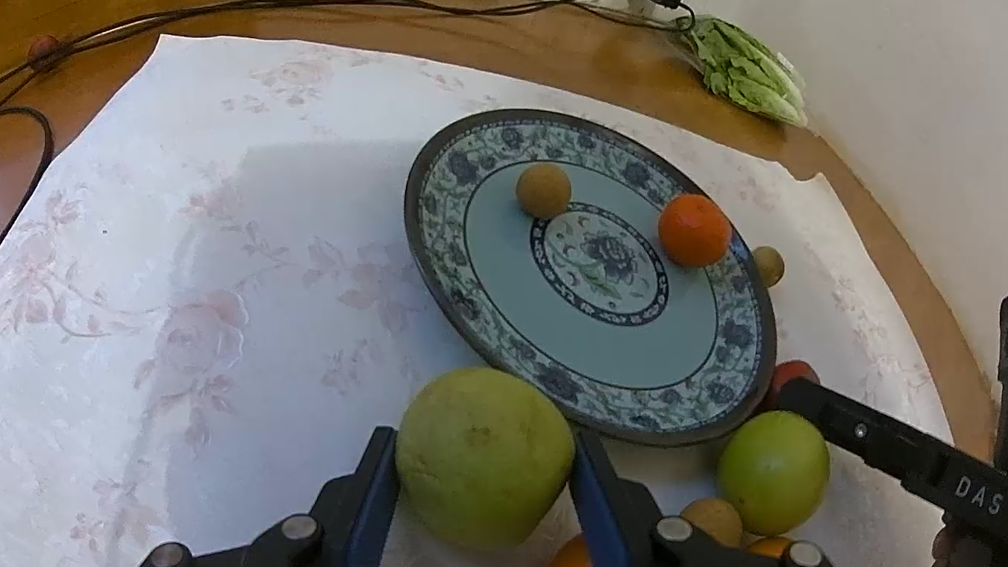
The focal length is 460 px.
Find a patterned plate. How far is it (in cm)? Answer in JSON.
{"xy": [441, 275], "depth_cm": 15.0}
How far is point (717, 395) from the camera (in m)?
0.160
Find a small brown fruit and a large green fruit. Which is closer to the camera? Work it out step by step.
Small brown fruit: pixel (543, 189), depth ≈ 18.0 cm
Large green fruit: pixel (485, 456), depth ≈ 9.4 cm
Depths: 9.4 < 18.0
Answer: large green fruit
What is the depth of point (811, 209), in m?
0.321
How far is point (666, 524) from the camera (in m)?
0.076
